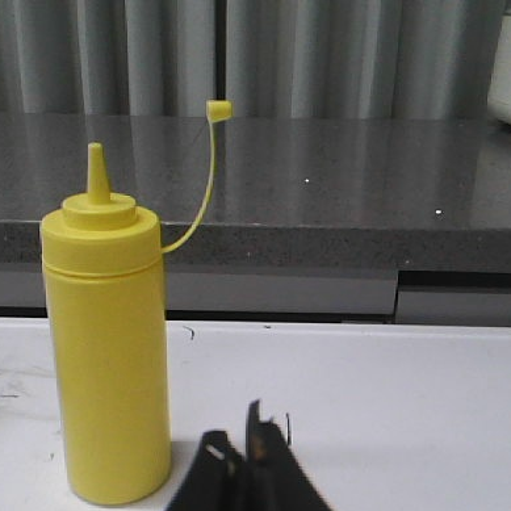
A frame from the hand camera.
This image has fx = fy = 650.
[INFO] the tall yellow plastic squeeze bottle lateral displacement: left 6.8 centimeters
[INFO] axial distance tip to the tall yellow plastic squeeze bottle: 20.7 centimeters
